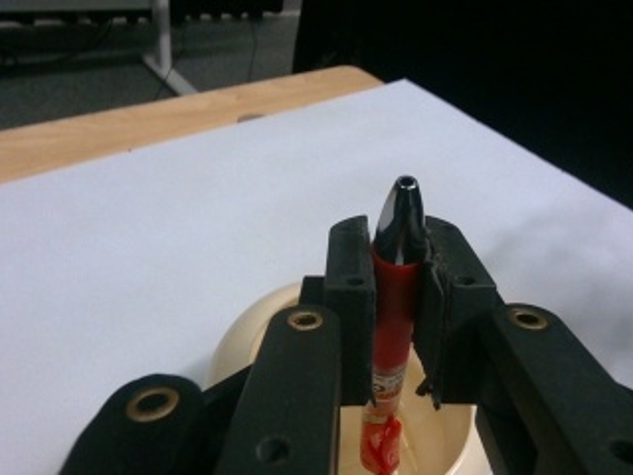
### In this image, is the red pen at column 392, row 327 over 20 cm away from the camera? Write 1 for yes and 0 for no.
0

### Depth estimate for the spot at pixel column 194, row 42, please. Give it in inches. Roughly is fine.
About 81 in

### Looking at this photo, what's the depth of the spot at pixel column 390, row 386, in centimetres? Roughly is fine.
About 11 cm

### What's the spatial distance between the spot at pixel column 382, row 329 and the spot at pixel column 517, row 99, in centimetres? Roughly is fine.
About 111 cm

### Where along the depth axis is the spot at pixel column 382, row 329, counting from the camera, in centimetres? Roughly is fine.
About 10 cm

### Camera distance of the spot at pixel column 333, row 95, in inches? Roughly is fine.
About 22 in

